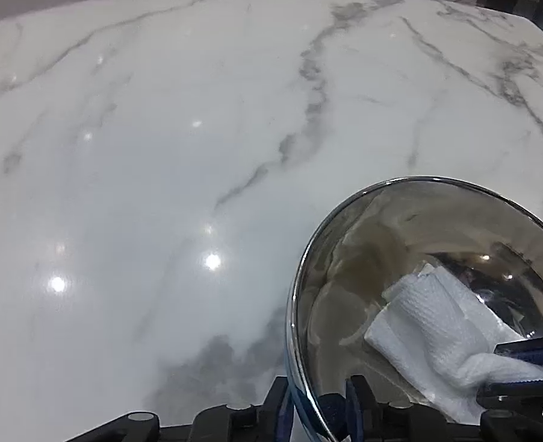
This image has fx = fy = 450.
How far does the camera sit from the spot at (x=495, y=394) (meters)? Roughly 0.142 meters from the viewpoint.
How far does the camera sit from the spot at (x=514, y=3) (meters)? Roughly 1.481 meters from the viewpoint.
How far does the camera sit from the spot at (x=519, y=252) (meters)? Roughly 0.175 meters from the viewpoint.
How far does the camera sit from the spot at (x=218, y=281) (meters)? Roughly 0.216 meters from the viewpoint.
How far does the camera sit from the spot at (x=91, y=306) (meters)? Roughly 0.202 meters from the viewpoint.
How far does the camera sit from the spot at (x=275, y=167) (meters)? Roughly 0.272 meters from the viewpoint.
